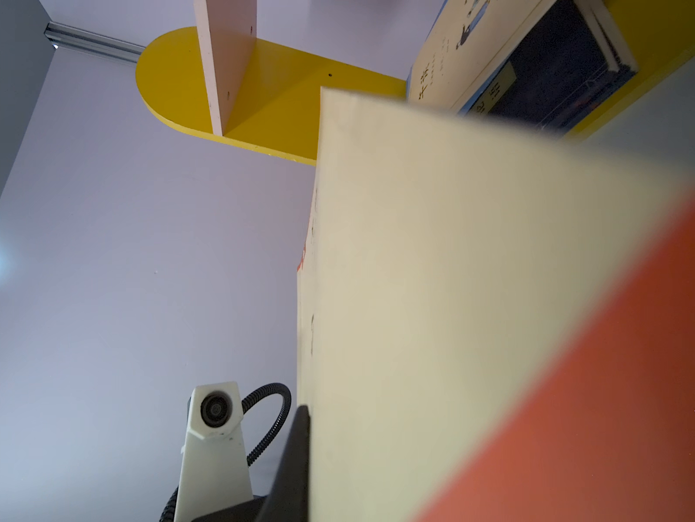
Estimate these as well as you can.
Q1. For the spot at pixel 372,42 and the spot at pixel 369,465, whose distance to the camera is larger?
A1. The spot at pixel 372,42 is further.

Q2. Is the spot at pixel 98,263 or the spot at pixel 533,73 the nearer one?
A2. The spot at pixel 533,73 is closer.

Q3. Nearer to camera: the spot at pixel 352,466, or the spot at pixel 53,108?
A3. The spot at pixel 352,466, I think.

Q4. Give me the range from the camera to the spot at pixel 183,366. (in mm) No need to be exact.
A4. Roughly 589mm from the viewpoint.

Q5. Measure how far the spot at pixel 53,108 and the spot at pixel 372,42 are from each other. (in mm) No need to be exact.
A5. They're about 761mm apart.

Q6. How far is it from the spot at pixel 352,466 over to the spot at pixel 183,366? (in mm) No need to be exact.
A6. Best guess: 650mm.

